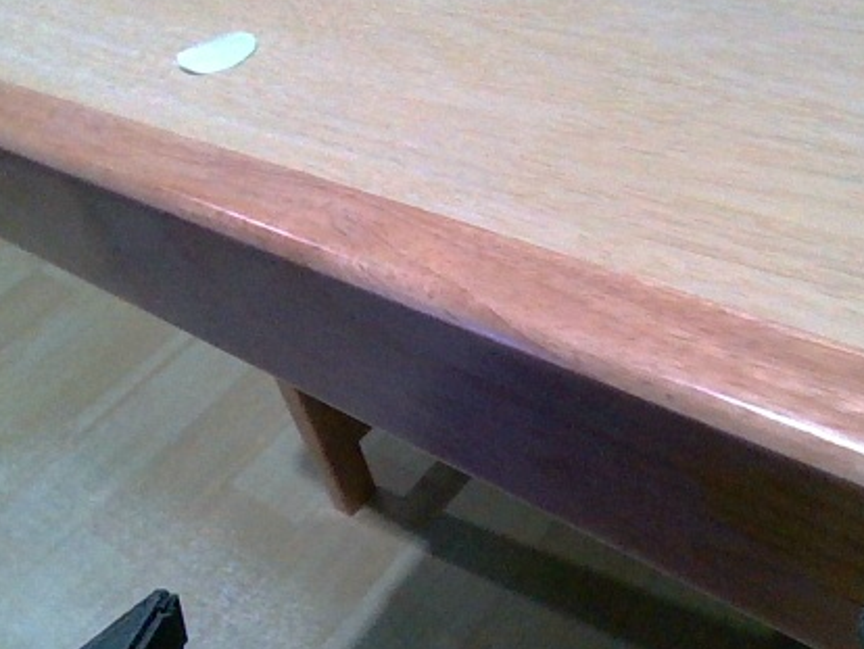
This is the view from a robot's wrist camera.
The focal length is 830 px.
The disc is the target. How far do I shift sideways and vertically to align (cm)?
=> 8.0 cm to the left / 4.5 cm up
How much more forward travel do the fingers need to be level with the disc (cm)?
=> 20.3 cm
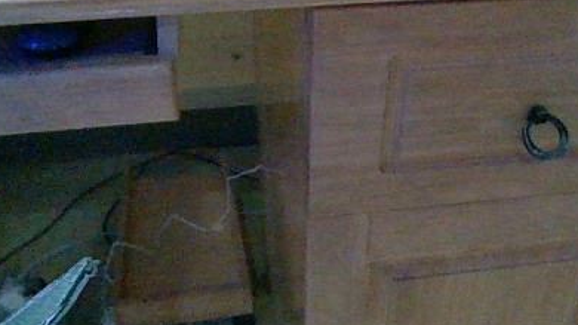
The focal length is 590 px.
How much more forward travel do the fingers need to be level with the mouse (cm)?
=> 32.9 cm
